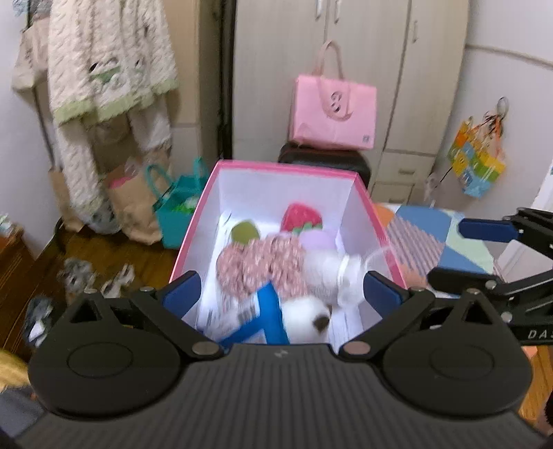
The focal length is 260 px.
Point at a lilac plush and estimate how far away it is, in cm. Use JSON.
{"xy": [316, 240], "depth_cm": 34.7}
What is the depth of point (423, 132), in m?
1.08
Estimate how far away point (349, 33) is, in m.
0.79
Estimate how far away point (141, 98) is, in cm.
76.7
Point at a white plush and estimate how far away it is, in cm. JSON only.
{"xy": [304, 318], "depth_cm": 21.5}
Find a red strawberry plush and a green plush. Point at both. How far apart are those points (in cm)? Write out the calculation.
Red strawberry plush: pixel (301, 218), depth ≈ 37.1 cm
Green plush: pixel (245, 231), depth ≈ 35.2 cm
Difference across the image ≈ 8.0 cm
Depth difference = 37.1 − 35.2 = 1.9 cm
Total distance = √(difference across the image² + depth difference²) = √(8.0² + 1.9²) = 8.2 cm
